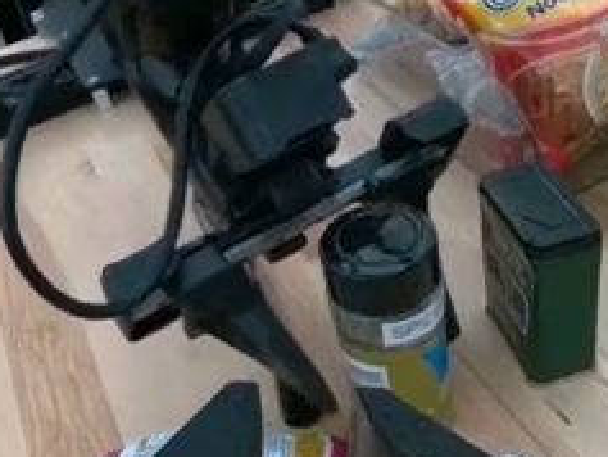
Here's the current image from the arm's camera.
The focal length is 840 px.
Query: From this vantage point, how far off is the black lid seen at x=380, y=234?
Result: 31 cm
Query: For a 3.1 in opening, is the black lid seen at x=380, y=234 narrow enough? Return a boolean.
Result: true
